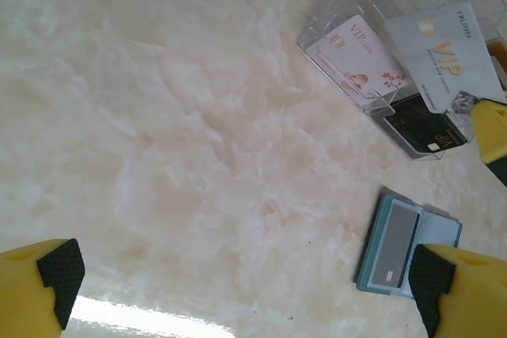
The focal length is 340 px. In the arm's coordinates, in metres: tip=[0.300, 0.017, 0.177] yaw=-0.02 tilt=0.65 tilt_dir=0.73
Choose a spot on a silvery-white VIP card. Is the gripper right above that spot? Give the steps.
Silvery-white VIP card: at (440, 57)
Spot straight below the gripper: (132, 176)
Gap right in the picture ≈ 0.186 m
Gap up in the picture ≈ 0.086 m
Picture right, in the arm's axes = (cos(yaw), sin(yaw)) = (cos(-0.02), sin(-0.02)) = (1.000, -0.020)
Picture up, in the arm's axes = (-sin(yaw), cos(yaw)) = (0.020, 1.000)
Move = gap right × picture right + gap up × picture up = 0.186 × (1.000, -0.020) + 0.086 × (0.020, 1.000) = (0.188, 0.082) m
Target = tip + move = (0.300, 0.017) + (0.188, 0.082) = (0.488, 0.099) m
Length of the move = √(0.188² + 0.082²) = 0.205 m
Lined up (within 0.02 m)? 0.205 ≥ 0.02, so no
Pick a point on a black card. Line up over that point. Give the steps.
Black card: at (424, 129)
Spot straight below the gripper: (132, 176)
Gap right in the picture ≈ 0.273 m
Gap up in the picture ≈ 0.035 m
Picture right, in the arm's axes = (cos(yaw), sin(yaw)) = (cos(-0.02), sin(-0.02)) = (1.000, -0.020)
Picture up, in the arm's axes = (-sin(yaw), cos(yaw)) = (0.020, 1.000)
Move = gap right × picture right + gap up × picture up = 0.273 × (1.000, -0.020) + 0.035 × (0.020, 1.000) = (0.274, 0.030) m
Target = tip + move = (0.300, 0.017) + (0.274, 0.030) = (0.574, 0.047) m
Length of the move = √(0.274² + 0.030²) = 0.276 m
Lined up before moving (within 0.02 m)? 0.276 ≥ 0.02, so no
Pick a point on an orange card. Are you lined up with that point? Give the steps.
Orange card: at (502, 57)
Spot straight below the gripper: (132, 176)
Gap right in the picture ≈ 0.270 m
Gap up in the picture ≈ 0.094 m
Picture right, in the arm's axes = (cos(yaw), sin(yaw)) = (cos(-0.02), sin(-0.02)) = (1.000, -0.020)
Picture up, in the arm's axes = (-sin(yaw), cos(yaw)) = (0.020, 1.000)
Move = gap right × picture right + gap up × picture up = 0.270 × (1.000, -0.020) + 0.094 × (0.020, 1.000) = (0.272, 0.089) m
Target = tip + move = (0.300, 0.017) + (0.272, 0.089) = (0.572, 0.106) m
Length of the move = √(0.272² + 0.089²) = 0.286 m
Lined up (within 0.02 m)? 0.286 ≥ 0.02, so no
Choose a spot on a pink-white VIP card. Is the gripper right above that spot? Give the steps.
Pink-white VIP card: at (356, 57)
Spot straight below the gripper: (132, 176)
Gap right in the picture ≈ 0.179 m
Gap up in the picture ≈ 0.097 m
Picture right, in the arm's axes = (cos(yaw), sin(yaw)) = (cos(-0.02), sin(-0.02)) = (1.000, -0.020)
Picture up, in the arm's axes = (-sin(yaw), cos(yaw)) = (0.020, 1.000)
Move = gap right × picture right + gap up × picture up = 0.179 × (1.000, -0.020) + 0.097 × (0.020, 1.000) = (0.181, 0.093) m
Target = tip + move = (0.300, 0.017) + (0.181, 0.093) = (0.481, 0.110) m
Length of the move = √(0.181² + 0.093²) = 0.203 m
Lined up (within 0.02 m)? 0.203 ≥ 0.02, so no
